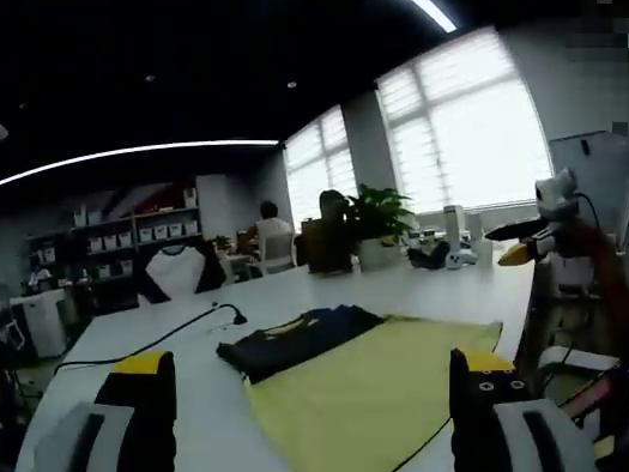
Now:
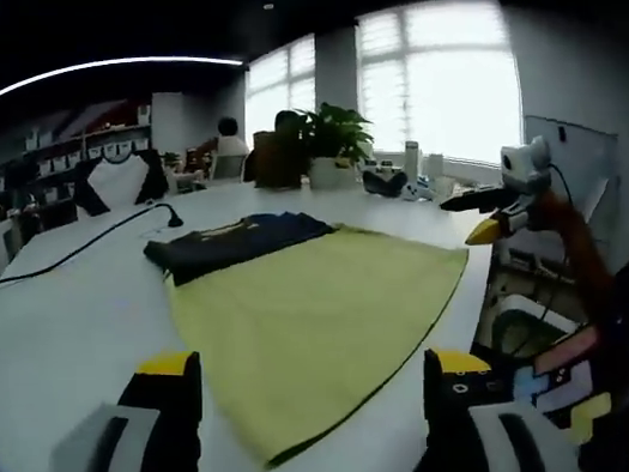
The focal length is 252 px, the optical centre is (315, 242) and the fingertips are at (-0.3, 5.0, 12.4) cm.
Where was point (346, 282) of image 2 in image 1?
[394, 372]
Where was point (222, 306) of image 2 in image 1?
[292, 400]
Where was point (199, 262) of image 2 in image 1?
[269, 364]
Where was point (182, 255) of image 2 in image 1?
[253, 357]
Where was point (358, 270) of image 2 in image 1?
[404, 359]
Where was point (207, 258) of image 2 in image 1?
[276, 359]
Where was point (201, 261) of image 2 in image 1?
[271, 362]
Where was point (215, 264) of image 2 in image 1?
[283, 364]
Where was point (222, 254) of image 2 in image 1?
[288, 354]
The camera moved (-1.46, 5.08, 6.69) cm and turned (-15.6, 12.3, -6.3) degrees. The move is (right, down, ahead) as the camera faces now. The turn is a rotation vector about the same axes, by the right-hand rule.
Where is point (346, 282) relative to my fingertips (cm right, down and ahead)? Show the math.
Match in image 1: (394, 372)
Lens distortion: too large to triangulate
Depth: about 28.8 cm
Right of the camera: about 3.7 cm
Down from the camera: about 4.6 cm
From the fingertips = (right, down, depth) - fingertips = (3.7, 4.6, 28.8) - (-0.3, 5.0, 12.4) = (4.0, -0.4, 16.4) cm
Is that point where the fingertips would close? no
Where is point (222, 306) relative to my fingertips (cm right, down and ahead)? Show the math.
Match in image 1: (292, 400)
Lens distortion: too large to triangulate
Depth: about 23.8 cm
Right of the camera: about -9.4 cm
Down from the camera: about 6.5 cm
From the fingertips = (right, down, depth) - fingertips = (-9.4, 6.5, 23.8) - (-0.3, 5.0, 12.4) = (-9.1, 1.5, 11.4) cm
Is that point where the fingertips would close? no
